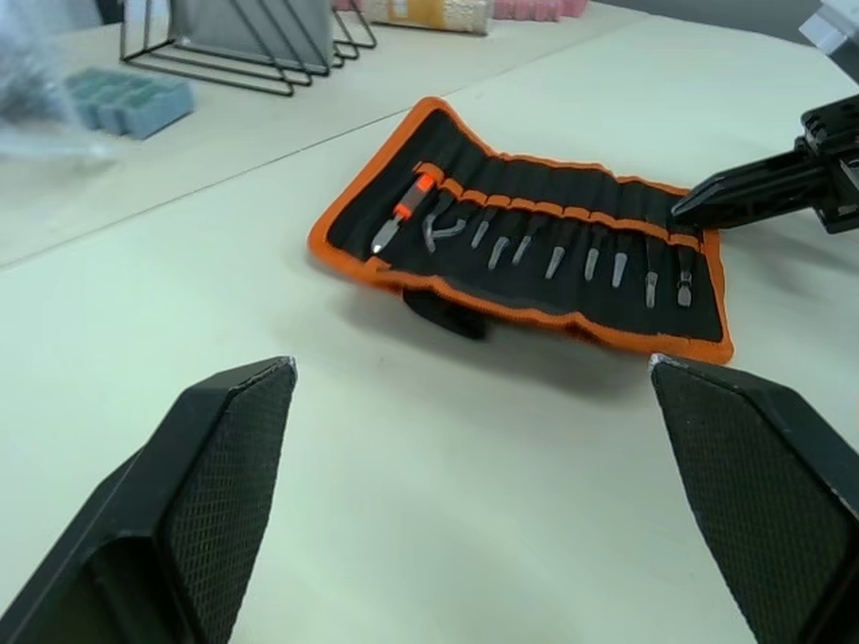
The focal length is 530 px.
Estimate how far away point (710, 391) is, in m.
0.082
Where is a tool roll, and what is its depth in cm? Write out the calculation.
Pixel: (478, 234)
Opposite edges: (354, 181), (724, 318)
Span in pixels = √((724 − 354)² + (318 − 181)²) = 395 px
Actual span ≈ 20.7 cm
Depth = focal length × actual span / span in pixels = 530 × 20.7 / 395 = 27.8 cm
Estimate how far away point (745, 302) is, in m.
0.271
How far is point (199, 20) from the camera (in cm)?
49.0
